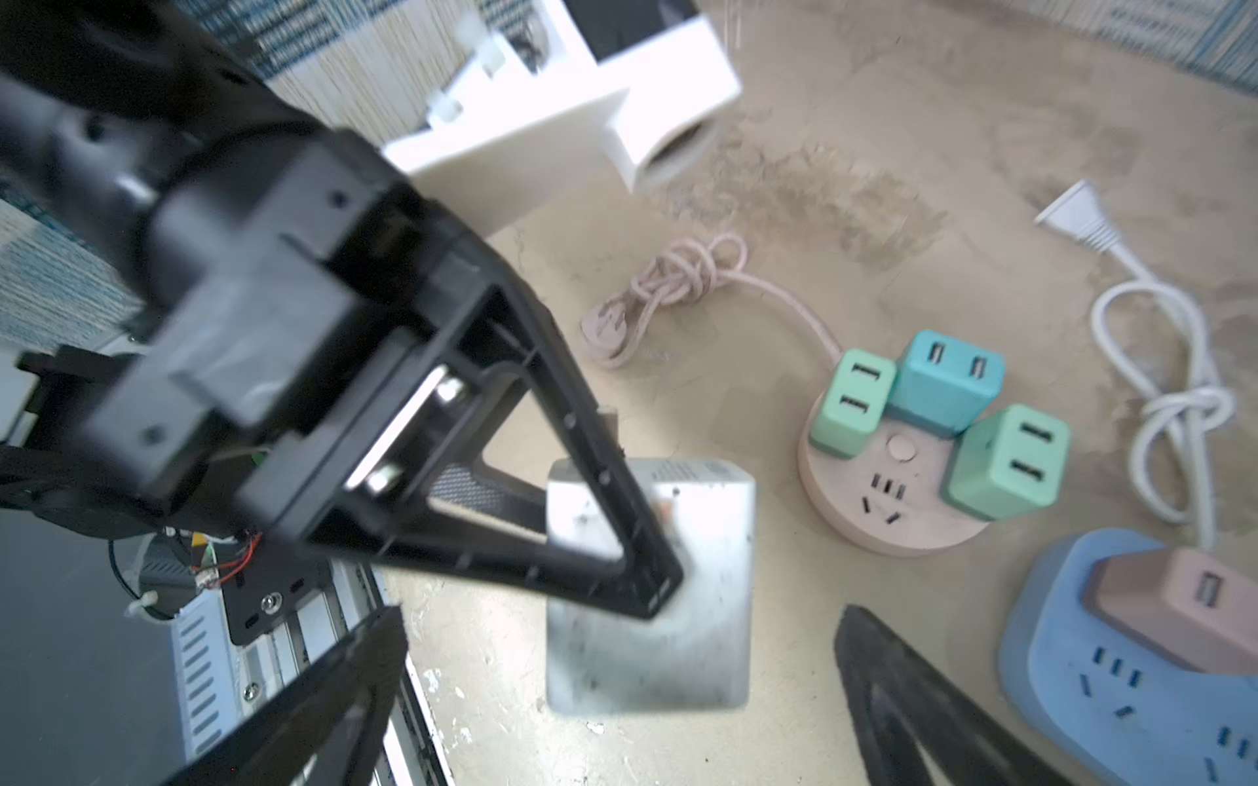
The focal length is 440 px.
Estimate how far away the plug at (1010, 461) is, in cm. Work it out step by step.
Real span ≈ 5.3 cm
Opposite edges: (988, 520), (1030, 408)
Apparent span = √((1030 - 988)² + (520 - 408)²) = 120 px
Distance from the camera = focal length × real span / apparent span = 440 × 5.3 / 120 = 19.4 cm
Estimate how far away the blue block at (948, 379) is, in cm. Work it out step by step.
Real span ≈ 4.7 cm
Opposite edges: (930, 432), (961, 341)
Apparent span = √((961 - 930)² + (432 - 341)²) = 96 px
Distance from the camera = focal length × real span / apparent span = 440 × 4.7 / 96 = 21.5 cm
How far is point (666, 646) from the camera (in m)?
0.110
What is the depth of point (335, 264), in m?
0.075
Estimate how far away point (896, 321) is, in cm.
30.7
